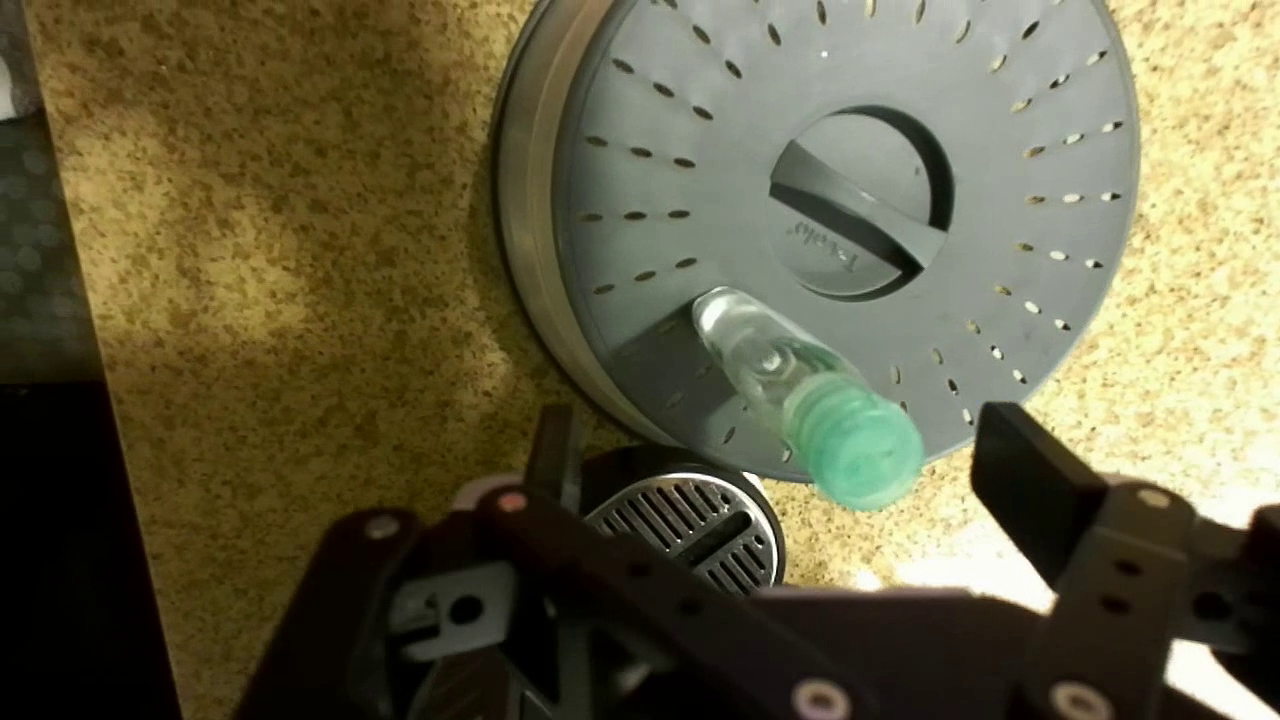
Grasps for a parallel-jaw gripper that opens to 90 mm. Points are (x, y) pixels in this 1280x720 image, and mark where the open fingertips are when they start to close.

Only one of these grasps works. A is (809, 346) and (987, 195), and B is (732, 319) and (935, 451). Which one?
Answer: B

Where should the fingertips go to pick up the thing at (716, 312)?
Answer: [[745, 469], [882, 334]]

